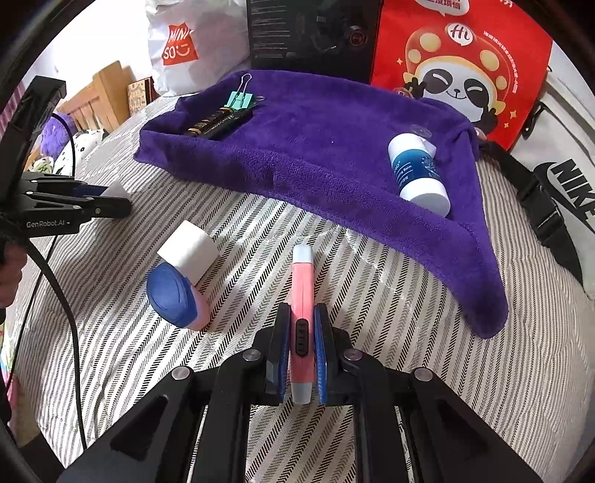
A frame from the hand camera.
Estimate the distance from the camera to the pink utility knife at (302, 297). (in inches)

About 4.7 inches.

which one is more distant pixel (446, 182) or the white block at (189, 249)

Pixel (446, 182).

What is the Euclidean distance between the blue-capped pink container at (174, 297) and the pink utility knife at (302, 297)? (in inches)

About 2.6 inches.

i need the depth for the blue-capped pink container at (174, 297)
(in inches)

About 3.8 inches.

